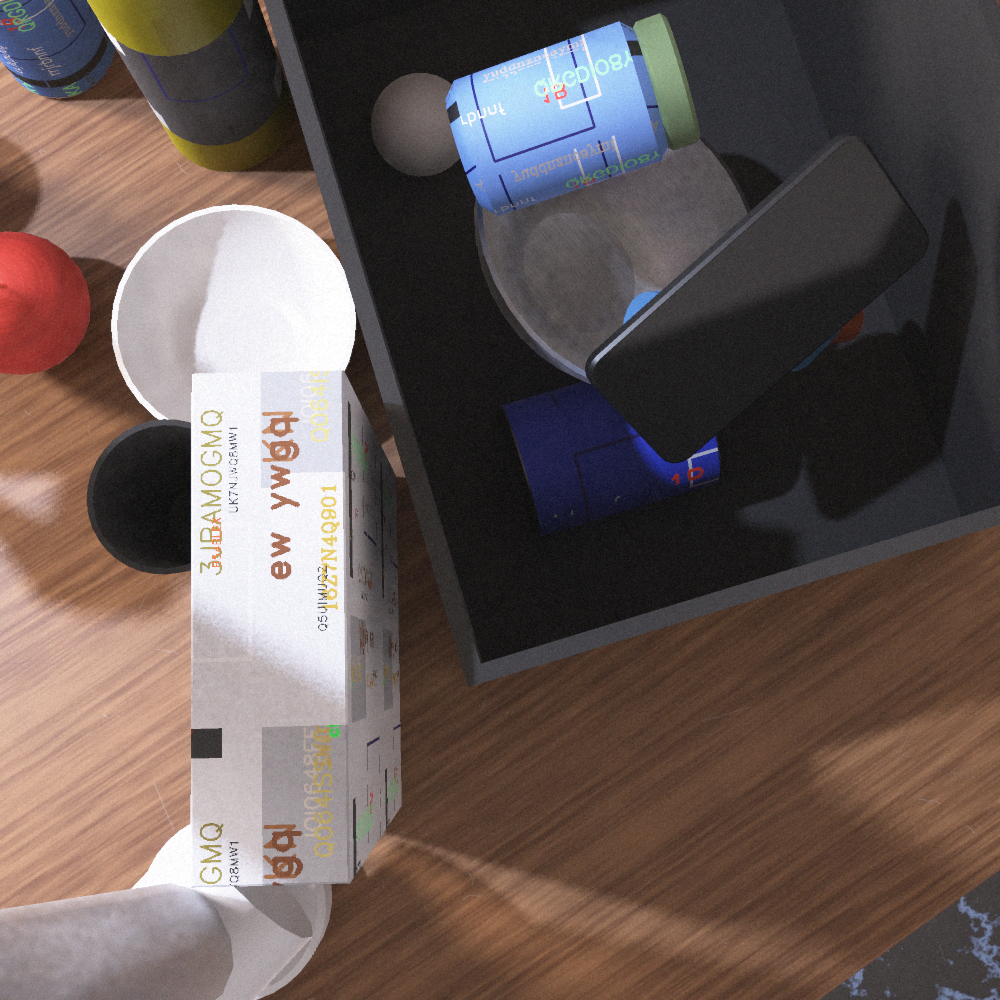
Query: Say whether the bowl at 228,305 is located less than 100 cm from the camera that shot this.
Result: Yes.
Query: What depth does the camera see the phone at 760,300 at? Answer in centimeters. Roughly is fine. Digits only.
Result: 60
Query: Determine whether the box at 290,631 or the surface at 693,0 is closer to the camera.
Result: box at 290,631
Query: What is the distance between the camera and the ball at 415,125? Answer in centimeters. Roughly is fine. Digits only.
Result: 73
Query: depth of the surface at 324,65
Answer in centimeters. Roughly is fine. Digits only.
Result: 79
